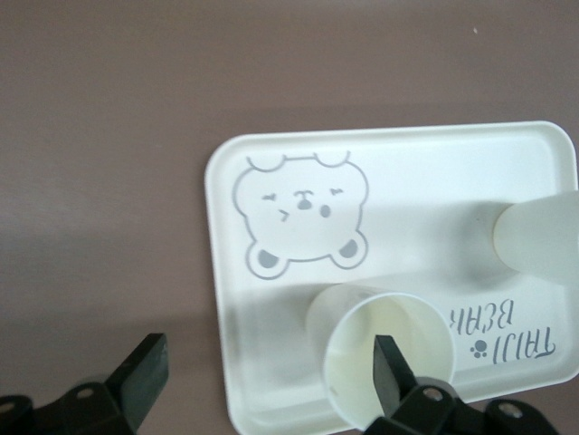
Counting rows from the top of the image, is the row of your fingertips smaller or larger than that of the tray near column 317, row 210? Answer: The row number is larger for the fingertips.
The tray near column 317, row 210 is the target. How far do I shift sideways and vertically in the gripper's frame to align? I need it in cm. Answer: The gripper should go 2.9 centimetres to the right and 6.1 centimetres up.
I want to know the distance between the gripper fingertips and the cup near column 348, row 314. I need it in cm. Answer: 5.3 centimetres.
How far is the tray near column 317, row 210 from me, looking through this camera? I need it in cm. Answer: Its depth is about 26.3 centimetres.
